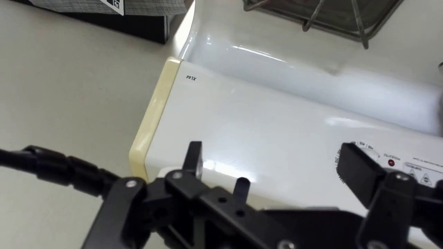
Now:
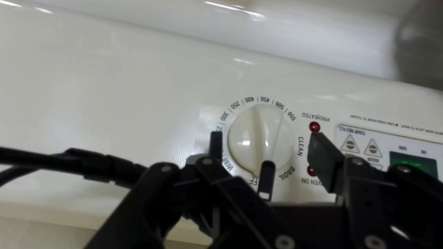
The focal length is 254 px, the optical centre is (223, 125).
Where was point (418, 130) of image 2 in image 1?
out of view
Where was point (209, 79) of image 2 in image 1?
[330, 128]
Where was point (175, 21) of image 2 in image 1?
[287, 80]
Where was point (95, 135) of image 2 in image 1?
[271, 156]
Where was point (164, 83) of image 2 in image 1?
[305, 129]
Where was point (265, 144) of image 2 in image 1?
hidden
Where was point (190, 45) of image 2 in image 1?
[318, 107]
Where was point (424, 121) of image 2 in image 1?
out of view
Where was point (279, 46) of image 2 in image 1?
[356, 101]
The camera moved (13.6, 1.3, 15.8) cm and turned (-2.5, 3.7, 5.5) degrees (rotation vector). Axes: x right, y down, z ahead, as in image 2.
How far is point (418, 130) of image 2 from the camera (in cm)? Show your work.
Same point in image 1: out of view, so can't triangulate
Depth ~ 22.1 cm
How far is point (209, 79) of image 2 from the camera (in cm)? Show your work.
Same point in image 1: (330, 128)
Lens distortion: small
With the camera's turn undone = (330, 128) rotated by (2.5, -3.7, -5.5) degrees = (311, 108)
Disparity in x = 311 - 209 = 102 px
Pixels from centre = 311 - 223 = 88 px
Depth = (focal length * move right - pixels from centre * move ahead) / disparity = (254 * 13.6 - 88 * 15.8) / 102 = (3454.4 - 1390.4) / 102 = 2064 / 102 = 20.2 cm
